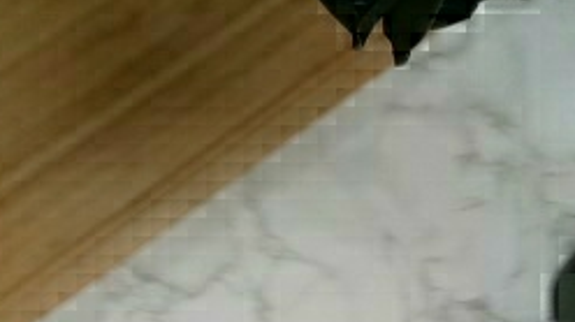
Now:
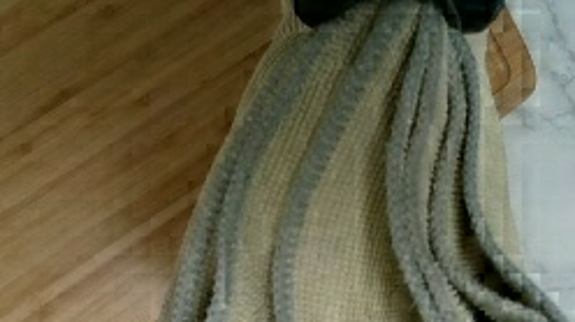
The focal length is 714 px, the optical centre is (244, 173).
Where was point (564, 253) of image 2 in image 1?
[561, 138]
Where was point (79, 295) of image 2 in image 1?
[35, 187]
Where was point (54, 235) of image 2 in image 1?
[6, 124]
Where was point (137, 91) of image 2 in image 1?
out of view
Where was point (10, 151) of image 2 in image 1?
out of view
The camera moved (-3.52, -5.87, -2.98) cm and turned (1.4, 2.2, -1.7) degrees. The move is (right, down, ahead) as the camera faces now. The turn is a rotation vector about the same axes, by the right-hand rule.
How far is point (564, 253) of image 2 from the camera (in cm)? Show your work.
In image 1: (561, 138)
Lens distortion: small
With the camera's turn undone = (561, 138) rotated by (-1.4, -2.2, 1.7) degrees = (529, 165)
Shift in y = 165 − 253 = -88 px
Pixels from centre = 165 − 173 = -8 px
Depth = (focal length × move down − pixels from centre × move ahead) / shift = (714 × (-5.87) − (-8) × (-2.98)) / (-88) = (-4191.18 − 23.84) / (-88) = -4215.02 / (-88) = 47.9 cm
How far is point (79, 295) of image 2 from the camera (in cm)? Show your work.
In image 1: (35, 187)
Lens distortion: small
With the camera's turn undone = (35, 187) rotated by (-1.4, -2.2, 1.7) degrees = (4, 198)
Shift in y = 198 − 295 = -97 px
Pixels from centre = 198 − 173 = 25 px
Depth = (focal length × move down − pixels from centre × move ahead) / shift = (714 × (-5.87) − 25 × (-2.98)) / (-97) = (-4191.18 − (-74.5)) / (-97) = -4116.68 / (-97) = 42.4 cm
